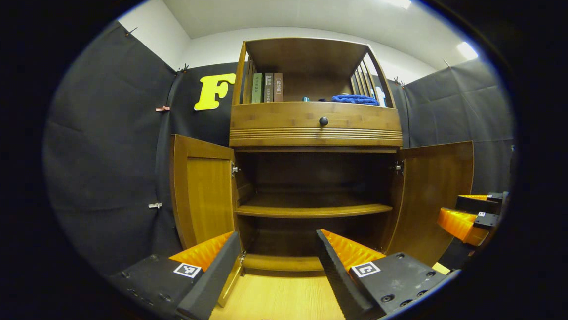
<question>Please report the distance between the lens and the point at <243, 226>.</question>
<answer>approximately 52.2 centimeters</answer>
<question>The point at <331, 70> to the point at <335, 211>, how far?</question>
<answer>approximately 83.3 centimeters</answer>
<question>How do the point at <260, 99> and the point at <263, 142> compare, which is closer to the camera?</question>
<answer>the point at <263, 142></answer>
